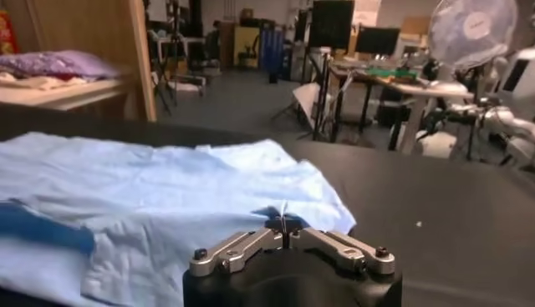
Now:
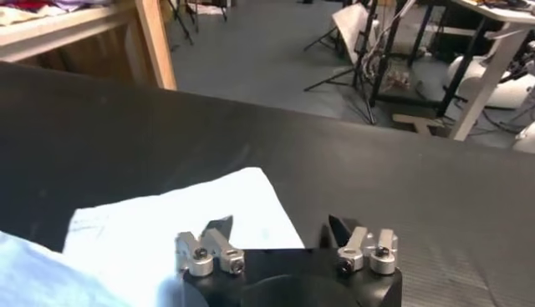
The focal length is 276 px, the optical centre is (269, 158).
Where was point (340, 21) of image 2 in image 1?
[300, 96]
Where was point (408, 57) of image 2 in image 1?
[358, 124]
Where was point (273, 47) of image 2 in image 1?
[244, 117]
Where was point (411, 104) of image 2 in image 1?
hidden
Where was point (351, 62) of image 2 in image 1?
[310, 127]
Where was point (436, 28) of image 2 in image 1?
[379, 102]
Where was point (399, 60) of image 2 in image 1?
[351, 126]
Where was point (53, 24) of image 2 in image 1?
[78, 90]
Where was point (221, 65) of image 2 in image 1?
hidden
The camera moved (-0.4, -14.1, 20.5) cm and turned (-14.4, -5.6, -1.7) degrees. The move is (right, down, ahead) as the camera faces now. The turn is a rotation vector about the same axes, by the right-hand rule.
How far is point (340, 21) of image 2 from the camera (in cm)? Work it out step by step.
Match in image 1: (300, 96)
Lens distortion: small
Corrected for the turn = (300, 96) rotated by (14.4, 5.6, 1.7) degrees = (335, 17)
Disparity in x = 335 - 340 = -5 px, too small to triangulate
Depth ≈ 258.3 cm
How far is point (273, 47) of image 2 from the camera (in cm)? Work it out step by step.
Match in image 1: (244, 117)
Lens distortion: small
Corrected for the turn = (244, 117) rotated by (14.4, 5.6, 1.7) degrees = (273, 42)
Disparity in y = 42 - 47 = -5 px, too small to triangulate
Depth ≈ 294.3 cm
